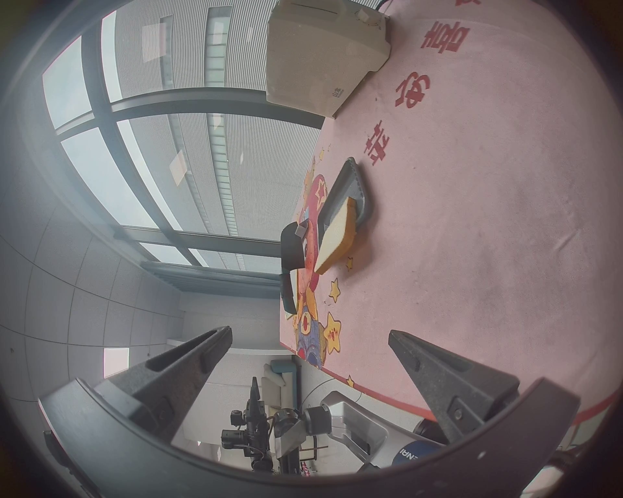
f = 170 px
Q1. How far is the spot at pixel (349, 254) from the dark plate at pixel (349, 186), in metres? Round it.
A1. About 0.10 metres.

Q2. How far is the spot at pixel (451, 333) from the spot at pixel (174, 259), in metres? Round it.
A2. About 2.92 metres.

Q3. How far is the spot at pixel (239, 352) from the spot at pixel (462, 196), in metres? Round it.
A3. About 3.86 metres.

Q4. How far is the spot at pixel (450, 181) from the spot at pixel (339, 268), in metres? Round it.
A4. About 0.19 metres.

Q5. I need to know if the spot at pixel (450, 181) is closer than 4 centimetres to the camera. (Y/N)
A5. N

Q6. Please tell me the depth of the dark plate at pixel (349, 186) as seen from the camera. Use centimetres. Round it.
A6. That's 23 centimetres.

